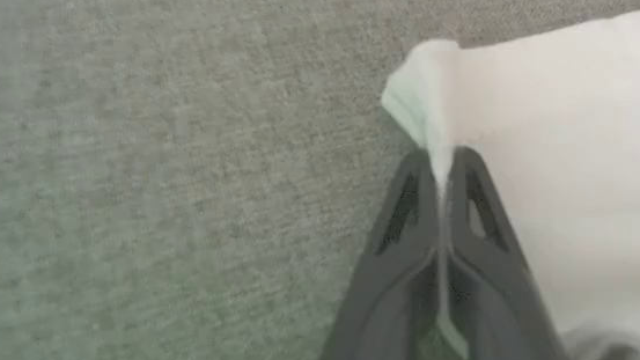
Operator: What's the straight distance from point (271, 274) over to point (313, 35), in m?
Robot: 0.053 m
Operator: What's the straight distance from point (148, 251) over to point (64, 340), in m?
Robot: 0.018 m
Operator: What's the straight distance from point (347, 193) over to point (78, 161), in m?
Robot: 0.050 m
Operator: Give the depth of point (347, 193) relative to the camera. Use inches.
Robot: 4.6 in
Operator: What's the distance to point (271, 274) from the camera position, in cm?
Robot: 11.1 cm
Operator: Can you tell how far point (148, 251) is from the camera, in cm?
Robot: 11.3 cm
